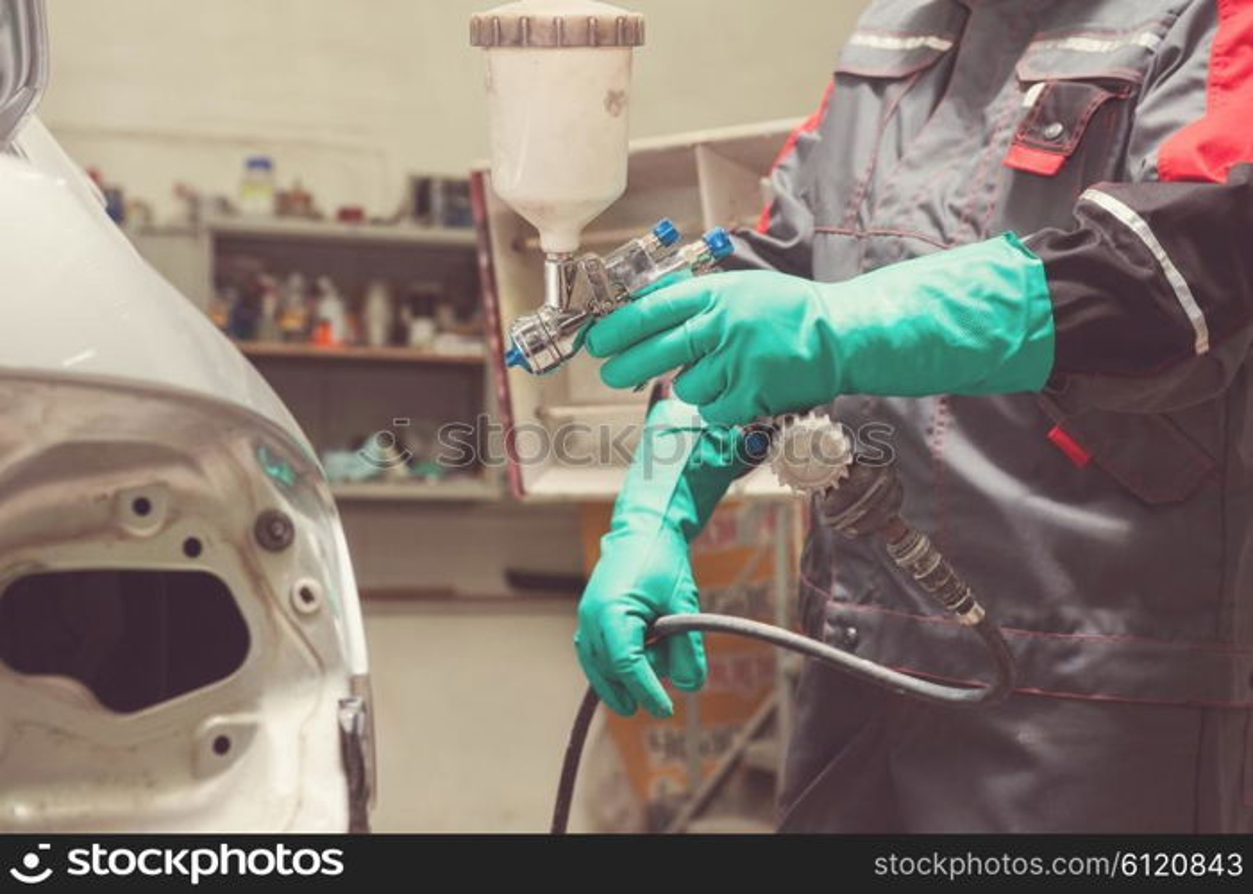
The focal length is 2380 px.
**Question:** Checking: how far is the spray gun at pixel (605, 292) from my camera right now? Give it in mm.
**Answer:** Close to 1560 mm.

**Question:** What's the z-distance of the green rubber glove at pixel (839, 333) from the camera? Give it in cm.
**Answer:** Close to 157.3 cm.

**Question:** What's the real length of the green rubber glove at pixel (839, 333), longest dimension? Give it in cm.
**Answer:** Best guess, 30.5 cm.

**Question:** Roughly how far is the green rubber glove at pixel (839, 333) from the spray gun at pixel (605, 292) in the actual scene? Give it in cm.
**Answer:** The distance is about 15.7 cm.

